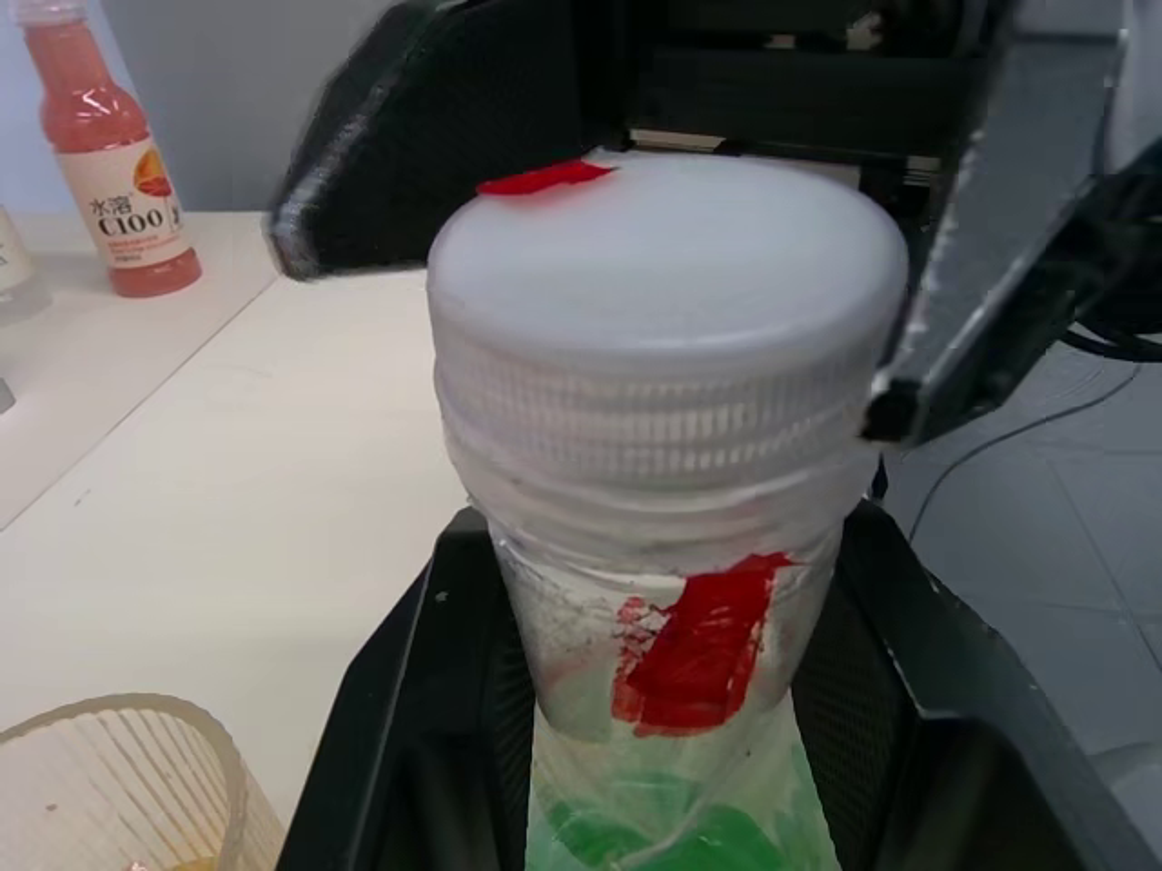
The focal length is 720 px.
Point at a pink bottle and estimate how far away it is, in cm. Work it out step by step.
Pixel: (98, 135)
Edges: (60, 160), (146, 122)
Apparent size = sqrt((146 - 60)^2 + (160 - 122)^2) = 94 px
True size: about 6.1 cm
Distance from the camera = focal length * true size / apparent size = 720 * 6.1 / 94 = 46.7 cm
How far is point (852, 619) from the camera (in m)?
0.06
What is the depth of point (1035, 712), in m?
0.06
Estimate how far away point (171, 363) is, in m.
0.45
